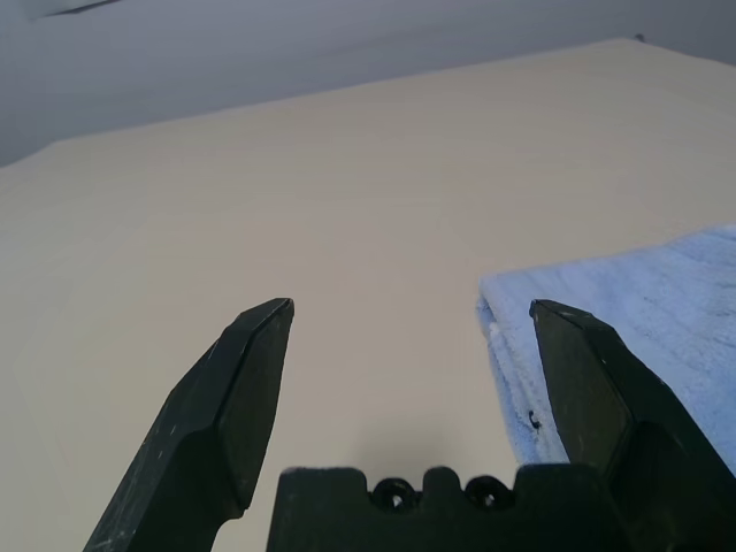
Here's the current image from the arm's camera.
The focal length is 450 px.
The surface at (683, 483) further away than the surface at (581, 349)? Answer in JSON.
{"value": false}
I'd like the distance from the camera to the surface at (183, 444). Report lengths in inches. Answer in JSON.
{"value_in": 2.8}
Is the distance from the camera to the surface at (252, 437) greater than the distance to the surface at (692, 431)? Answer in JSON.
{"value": true}
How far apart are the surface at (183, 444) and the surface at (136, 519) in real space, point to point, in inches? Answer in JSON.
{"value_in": 0.5}
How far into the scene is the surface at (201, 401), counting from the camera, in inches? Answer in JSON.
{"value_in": 3.2}
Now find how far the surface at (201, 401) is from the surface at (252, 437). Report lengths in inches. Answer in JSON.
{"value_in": 0.7}
